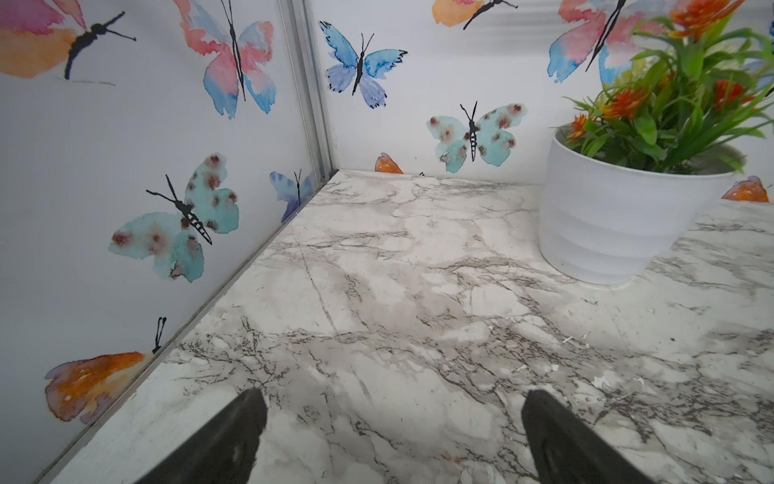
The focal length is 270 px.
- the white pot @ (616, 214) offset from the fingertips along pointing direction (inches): 5.4
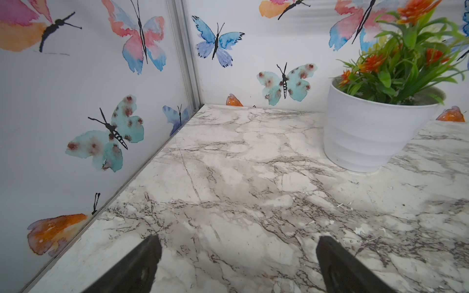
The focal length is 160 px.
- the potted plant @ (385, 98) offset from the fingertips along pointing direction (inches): 5.6
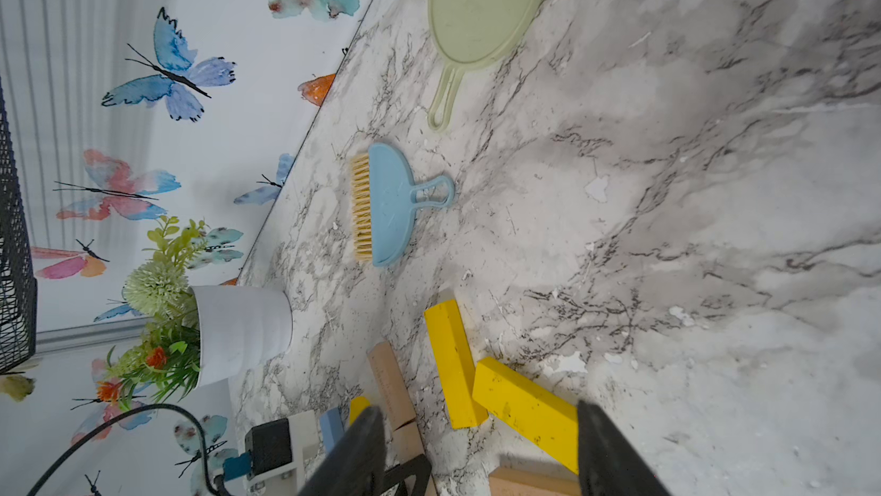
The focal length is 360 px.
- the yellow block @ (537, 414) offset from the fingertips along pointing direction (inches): 3.8
